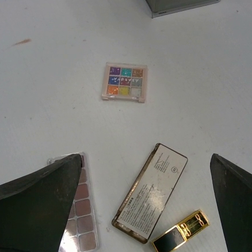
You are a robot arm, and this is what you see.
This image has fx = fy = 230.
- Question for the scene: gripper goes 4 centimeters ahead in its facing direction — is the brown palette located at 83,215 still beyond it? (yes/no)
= No.
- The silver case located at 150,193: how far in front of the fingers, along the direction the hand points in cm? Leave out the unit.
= 5.0
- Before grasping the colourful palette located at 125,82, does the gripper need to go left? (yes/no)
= Yes.
